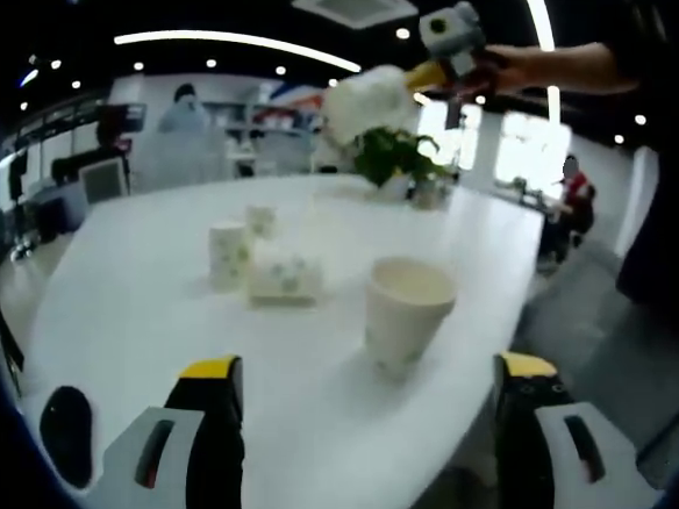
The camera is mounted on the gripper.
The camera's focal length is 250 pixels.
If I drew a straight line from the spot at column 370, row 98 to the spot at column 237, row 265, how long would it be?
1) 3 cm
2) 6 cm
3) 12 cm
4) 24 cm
4

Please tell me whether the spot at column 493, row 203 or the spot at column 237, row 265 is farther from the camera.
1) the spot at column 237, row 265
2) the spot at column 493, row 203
2

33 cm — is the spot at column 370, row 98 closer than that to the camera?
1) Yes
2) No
1

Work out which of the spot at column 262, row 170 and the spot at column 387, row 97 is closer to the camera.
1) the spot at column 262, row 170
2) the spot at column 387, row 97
2

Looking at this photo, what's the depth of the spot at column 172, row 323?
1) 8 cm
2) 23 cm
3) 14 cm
2

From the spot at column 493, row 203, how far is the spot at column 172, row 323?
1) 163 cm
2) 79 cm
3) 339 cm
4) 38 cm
1

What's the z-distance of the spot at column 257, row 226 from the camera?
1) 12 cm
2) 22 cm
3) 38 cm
3

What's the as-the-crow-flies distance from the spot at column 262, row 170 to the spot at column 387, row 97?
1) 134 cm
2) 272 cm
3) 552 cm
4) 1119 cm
2

